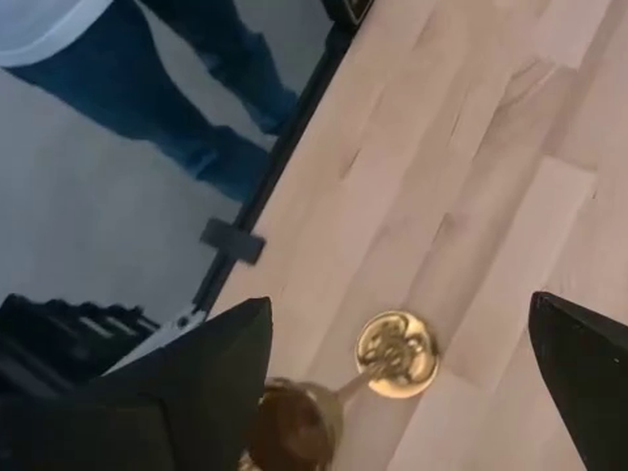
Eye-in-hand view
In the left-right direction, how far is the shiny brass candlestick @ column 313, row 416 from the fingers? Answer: Roughly 0.024 meters left.
